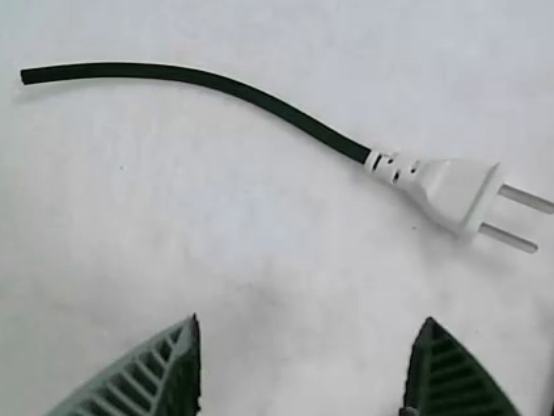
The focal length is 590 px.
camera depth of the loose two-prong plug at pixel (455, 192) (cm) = 17.4
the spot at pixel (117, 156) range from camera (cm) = 20.4
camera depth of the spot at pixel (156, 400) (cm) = 9.7
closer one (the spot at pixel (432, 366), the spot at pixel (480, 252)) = spot at pixel (432, 366)
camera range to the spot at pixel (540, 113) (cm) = 19.1
